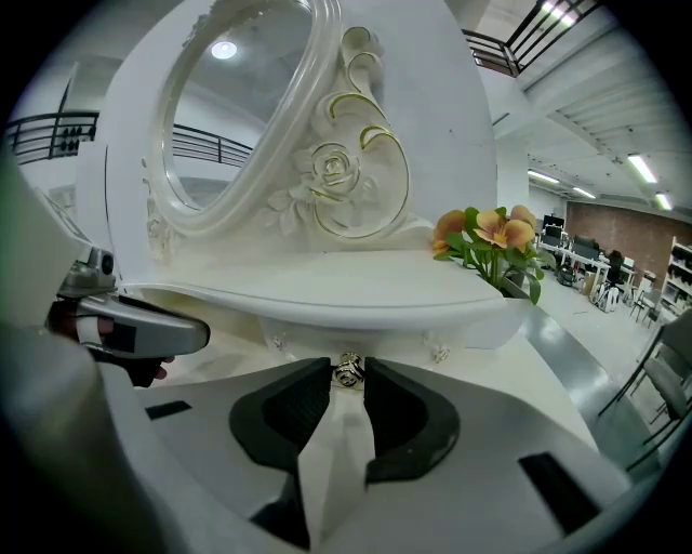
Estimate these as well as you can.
point (x=449, y=297) depth: 8.1 centimetres
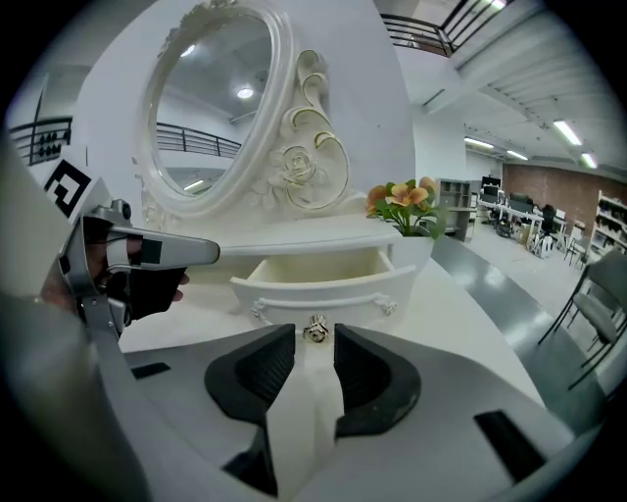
point (x=425, y=293) depth: 17.3 centimetres
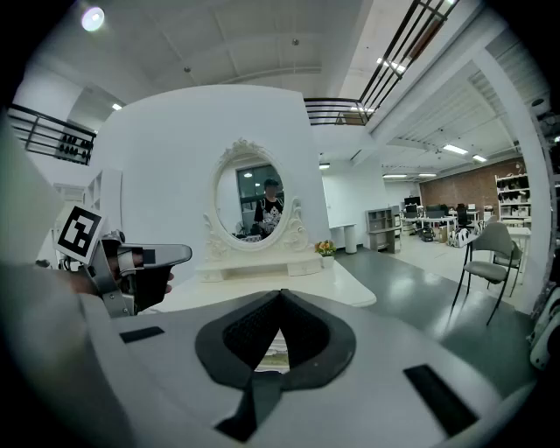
the table at (x=290, y=283) depth: 57.6 centimetres
